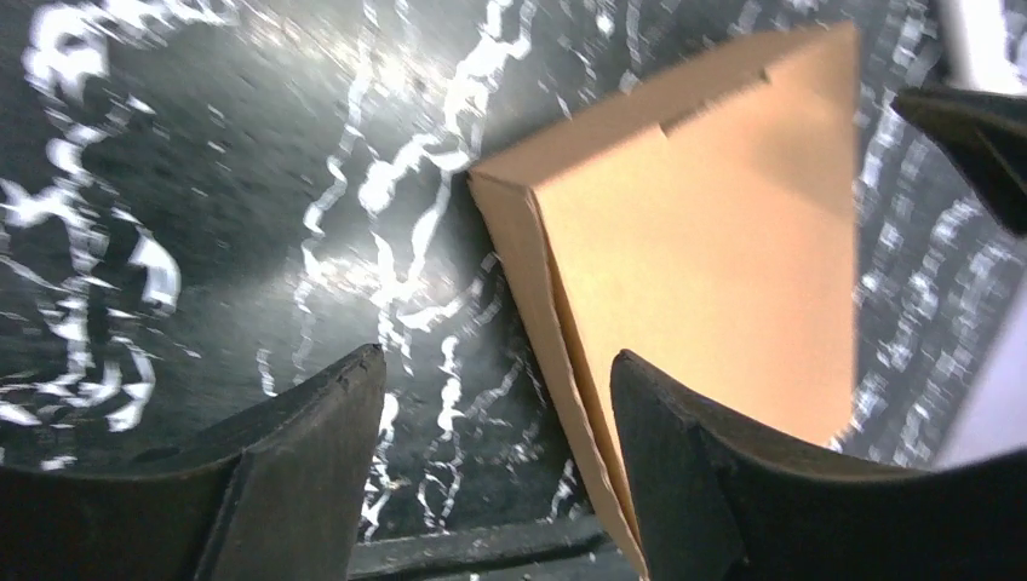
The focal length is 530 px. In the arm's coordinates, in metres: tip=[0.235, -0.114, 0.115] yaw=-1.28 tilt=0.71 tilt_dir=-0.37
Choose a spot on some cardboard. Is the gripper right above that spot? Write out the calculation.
Cardboard: at (669, 208)
Where the gripper would land: (392, 267)
Gap right in the image ~ 0.099 m
Gap up in the image ~ 0.029 m
Image right, in the arm's axes = (cos(yaw), sin(yaw)) = (cos(-1.28), sin(-1.28)) = (0.287, -0.958)
Image up, in the arm's axes = (-sin(yaw), cos(yaw)) = (0.958, 0.287)
Move = gap right * image right + gap up * image up = 0.099 * (0.287, -0.958) + 0.029 * (0.958, 0.287) = (0.056, -0.087) m
Goal = tip + move = (0.235, -0.114) + (0.056, -0.087) = (0.291, -0.201) m
Distance to move = sqrt(0.056**2 + (-0.087)**2) = 0.103 m
Lined up (within 0.02 m)? 0.103 >= 0.02, so no
